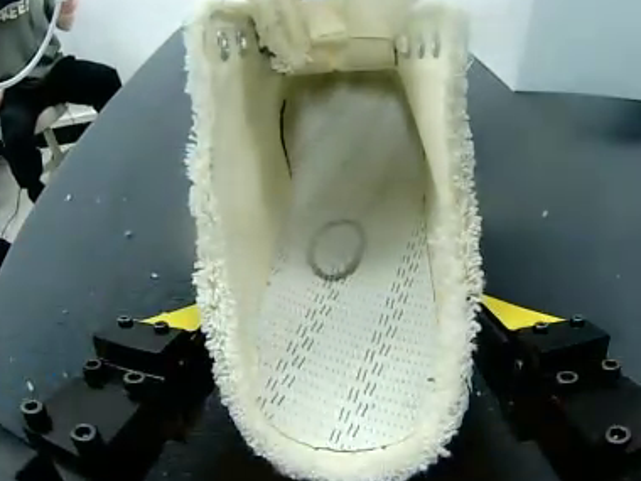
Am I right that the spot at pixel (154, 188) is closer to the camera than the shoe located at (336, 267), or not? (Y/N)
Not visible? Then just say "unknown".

N

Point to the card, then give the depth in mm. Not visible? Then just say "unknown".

unknown

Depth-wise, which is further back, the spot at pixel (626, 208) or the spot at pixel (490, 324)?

the spot at pixel (626, 208)

